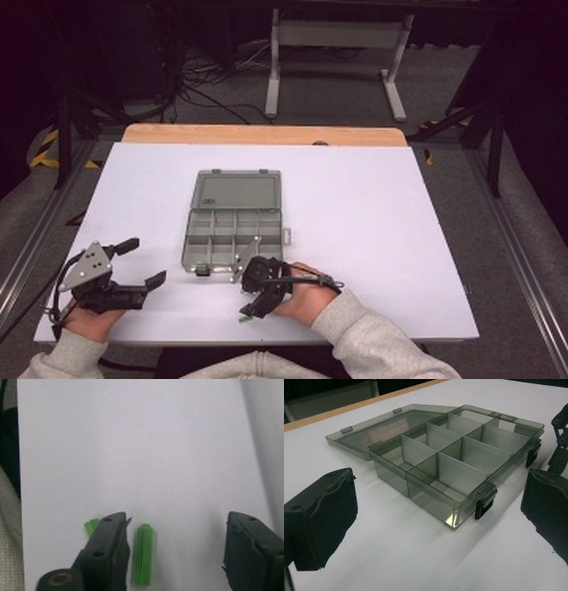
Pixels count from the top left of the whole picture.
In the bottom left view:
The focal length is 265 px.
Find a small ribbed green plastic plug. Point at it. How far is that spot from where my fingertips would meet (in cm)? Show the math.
Where the fingertips would meet: pixel (174, 531), depth ≈ 11.2 cm
Small ribbed green plastic plug: pixel (142, 553), depth ≈ 10.9 cm
Ahead = object depth - fingertip depth = 10.9 - 11.2 = -0.3 cm
Right of the fingertips ≈ -1.3 cm
Down from the fingertips ≈ 0.9 cm
Straight-line distance = sqrt(ahead^2 + right^2 + down^2) = sqrt((-0.3)^2 + (-1.3)^2 + 0.9^2) = 1.6 cm
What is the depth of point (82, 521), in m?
0.119
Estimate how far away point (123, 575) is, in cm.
8.3
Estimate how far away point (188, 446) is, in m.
0.120
